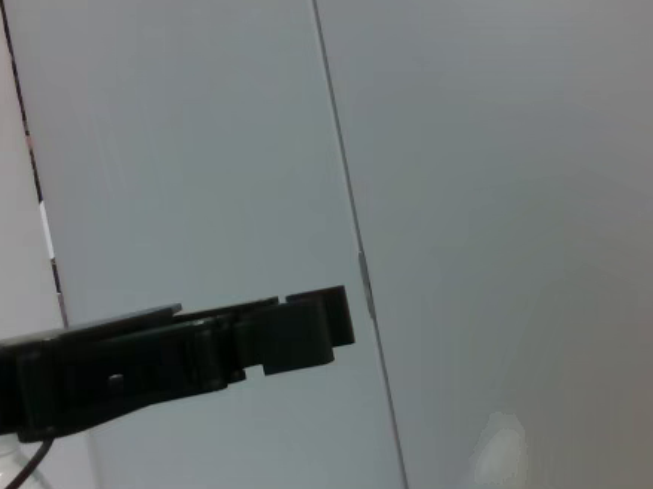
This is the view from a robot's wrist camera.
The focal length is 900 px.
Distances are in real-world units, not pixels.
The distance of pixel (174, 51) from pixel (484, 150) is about thirty-one centimetres.
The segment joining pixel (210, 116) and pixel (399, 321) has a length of twenty-four centimetres.
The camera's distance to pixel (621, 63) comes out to forty-nine centimetres.
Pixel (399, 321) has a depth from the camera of sixty-three centimetres.
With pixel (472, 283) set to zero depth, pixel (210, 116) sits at sixteen centimetres.
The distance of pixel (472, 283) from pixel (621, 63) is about seventeen centimetres.
